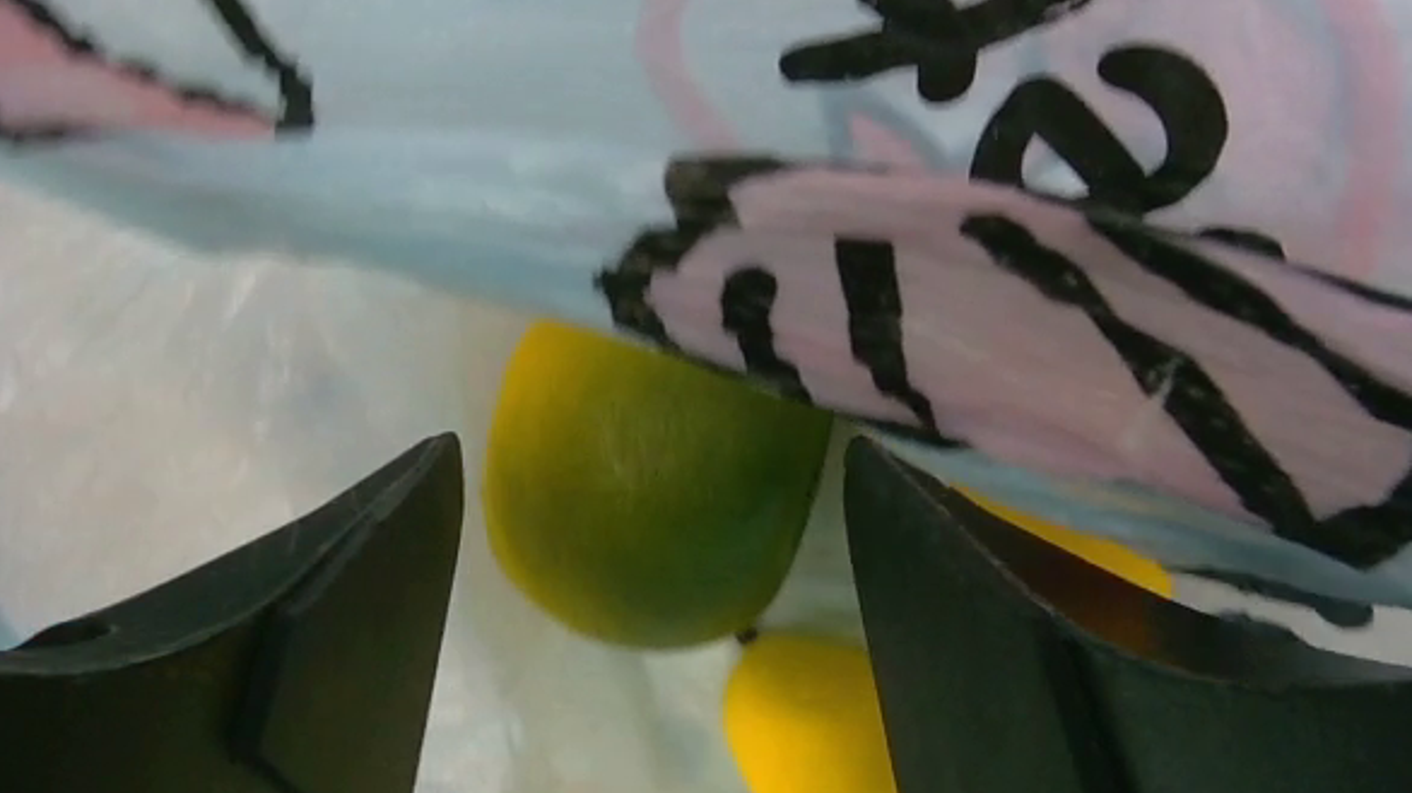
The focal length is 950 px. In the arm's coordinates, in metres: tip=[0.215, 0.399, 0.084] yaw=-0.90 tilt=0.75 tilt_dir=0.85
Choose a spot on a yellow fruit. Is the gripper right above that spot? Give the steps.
Yellow fruit: pixel (622, 430)
Where the gripper would land: (654, 456)
Offset right in the image ≈ -0.005 m
Offset up in the image ≈ 0.004 m
Image right, in the arm's axes = (cos(yaw), sin(yaw)) = (cos(-0.90), sin(-0.90)) = (0.622, -0.783)
Image up, in the arm's axes = (-sin(yaw), cos(yaw)) = (0.783, 0.622)
Move = offset right × image right + offset up × image up = -0.005 × (0.622, -0.783) + 0.004 × (0.783, 0.622) = (0.000, 0.006) m
Target = tip + move = (0.215, 0.399) + (0.000, 0.006) = (0.215, 0.405) m
Distance to move = √(0.000² + 0.006²) = 0.006 m
Lined up (within 0.02 m)? 0.006 < 0.02, so yes
